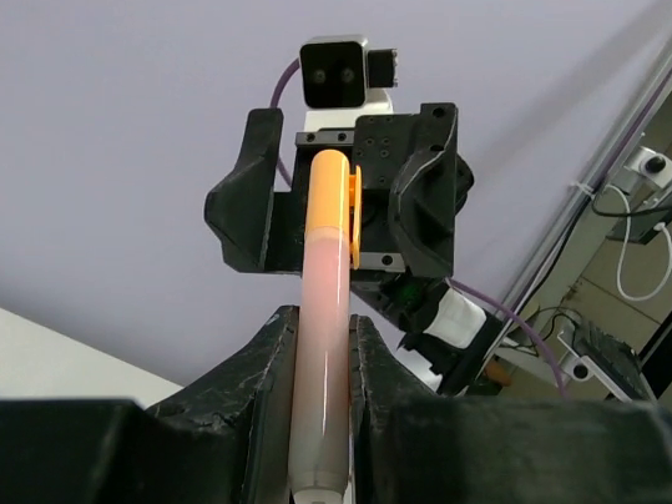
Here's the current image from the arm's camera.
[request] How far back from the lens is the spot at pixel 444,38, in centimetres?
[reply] 66 centimetres.
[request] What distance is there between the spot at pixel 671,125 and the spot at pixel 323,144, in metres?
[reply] 3.26 metres.
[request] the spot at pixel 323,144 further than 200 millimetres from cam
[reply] Yes.
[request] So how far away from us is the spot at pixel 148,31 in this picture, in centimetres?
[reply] 67 centimetres.
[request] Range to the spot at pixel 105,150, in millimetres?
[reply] 704 millimetres.
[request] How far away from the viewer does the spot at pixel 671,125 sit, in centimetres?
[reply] 282 centimetres.
